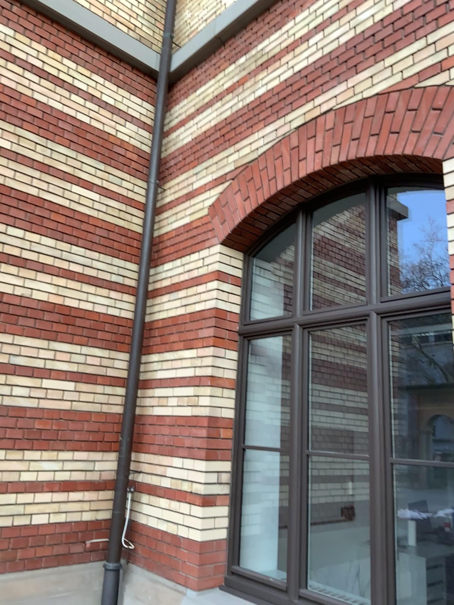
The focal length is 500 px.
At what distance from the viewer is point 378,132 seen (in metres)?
2.81

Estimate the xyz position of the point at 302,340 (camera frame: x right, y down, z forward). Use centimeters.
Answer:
(49, 29, 325)

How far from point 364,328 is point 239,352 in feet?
3.49

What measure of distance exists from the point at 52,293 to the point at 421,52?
2915mm

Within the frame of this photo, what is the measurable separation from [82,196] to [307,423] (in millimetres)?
2502

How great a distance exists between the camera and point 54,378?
372 centimetres

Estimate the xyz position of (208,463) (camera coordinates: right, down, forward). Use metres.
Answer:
(-0.12, 1.12, 3.37)

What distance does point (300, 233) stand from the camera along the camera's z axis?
11.4ft

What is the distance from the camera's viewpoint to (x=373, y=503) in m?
2.63

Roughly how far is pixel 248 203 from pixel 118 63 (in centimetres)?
204

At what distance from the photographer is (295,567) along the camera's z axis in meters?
3.04

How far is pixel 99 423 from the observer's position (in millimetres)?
3854

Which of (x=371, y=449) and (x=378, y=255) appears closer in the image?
(x=371, y=449)

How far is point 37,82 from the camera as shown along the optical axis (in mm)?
3965

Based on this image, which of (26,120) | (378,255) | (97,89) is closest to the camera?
(378,255)

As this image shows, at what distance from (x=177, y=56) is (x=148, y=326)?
2566 mm

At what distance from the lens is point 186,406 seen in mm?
3637

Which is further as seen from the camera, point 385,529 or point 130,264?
point 130,264

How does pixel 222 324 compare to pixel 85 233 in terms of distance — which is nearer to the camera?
pixel 222 324

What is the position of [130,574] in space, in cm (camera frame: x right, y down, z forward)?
(-69, 199, 360)

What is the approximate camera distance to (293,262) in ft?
11.2

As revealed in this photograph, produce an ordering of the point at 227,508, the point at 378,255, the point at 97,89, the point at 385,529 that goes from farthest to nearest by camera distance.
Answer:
1. the point at 97,89
2. the point at 227,508
3. the point at 378,255
4. the point at 385,529

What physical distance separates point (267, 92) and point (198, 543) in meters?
3.15
